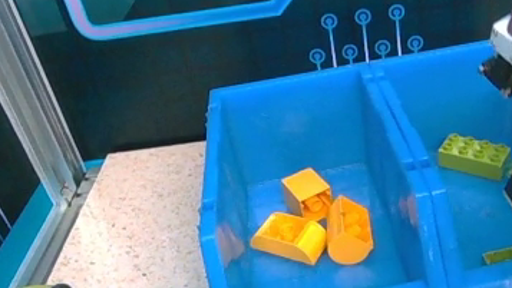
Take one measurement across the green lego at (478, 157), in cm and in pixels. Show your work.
Real size ≈ 6.2 cm
Edges: (441, 148), (503, 164)
Apparent size = √((503 − 441)² + (164 − 148)²) = 64 px
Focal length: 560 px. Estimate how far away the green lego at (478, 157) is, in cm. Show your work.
Depth = focal length × real size ÷ apparent size = 560 × 6.2 ÷ 64 = 54.2 cm
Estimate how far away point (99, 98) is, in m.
0.644
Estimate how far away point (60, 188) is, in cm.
65.4
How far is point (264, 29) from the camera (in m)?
0.611
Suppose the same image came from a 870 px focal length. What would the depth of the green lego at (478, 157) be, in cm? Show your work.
Depth = focal length × real size ÷ apparent size = 870 × 6.2 ÷ 64 = 84.3 cm
